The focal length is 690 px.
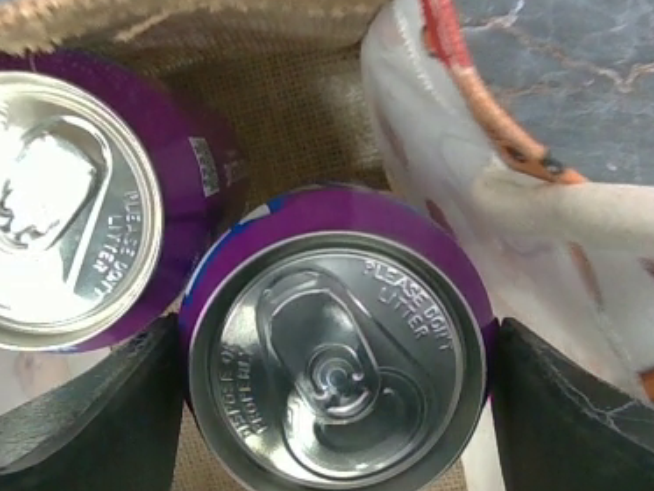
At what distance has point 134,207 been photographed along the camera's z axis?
0.436ft

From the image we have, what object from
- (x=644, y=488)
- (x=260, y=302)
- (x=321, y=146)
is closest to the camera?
(x=644, y=488)

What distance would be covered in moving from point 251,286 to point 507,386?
52 mm

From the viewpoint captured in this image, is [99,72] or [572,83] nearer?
[99,72]

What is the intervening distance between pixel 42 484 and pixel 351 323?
6.0cm

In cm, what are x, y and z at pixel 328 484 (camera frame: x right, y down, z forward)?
(0.0, 4.5, 12.6)

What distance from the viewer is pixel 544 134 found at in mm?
244

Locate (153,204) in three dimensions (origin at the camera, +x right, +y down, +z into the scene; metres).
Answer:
(-0.033, -0.008, 0.133)

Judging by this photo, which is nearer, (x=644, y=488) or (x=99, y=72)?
(x=644, y=488)

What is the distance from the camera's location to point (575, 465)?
0.091 meters

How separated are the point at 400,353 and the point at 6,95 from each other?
8.5cm

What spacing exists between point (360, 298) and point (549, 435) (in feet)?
0.127

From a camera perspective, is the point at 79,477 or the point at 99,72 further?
the point at 99,72

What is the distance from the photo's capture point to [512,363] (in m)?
0.124

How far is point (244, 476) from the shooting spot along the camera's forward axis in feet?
0.417

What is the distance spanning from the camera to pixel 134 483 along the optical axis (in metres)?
0.106

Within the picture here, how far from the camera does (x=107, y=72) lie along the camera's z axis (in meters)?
0.132

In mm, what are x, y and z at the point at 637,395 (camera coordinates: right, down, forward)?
(62, 30, 133)

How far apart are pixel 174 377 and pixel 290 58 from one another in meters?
0.130

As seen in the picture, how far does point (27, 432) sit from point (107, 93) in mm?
67

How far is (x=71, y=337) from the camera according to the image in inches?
5.41

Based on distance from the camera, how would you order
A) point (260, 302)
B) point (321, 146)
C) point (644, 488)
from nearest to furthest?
point (644, 488), point (260, 302), point (321, 146)

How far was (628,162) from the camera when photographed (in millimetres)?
245
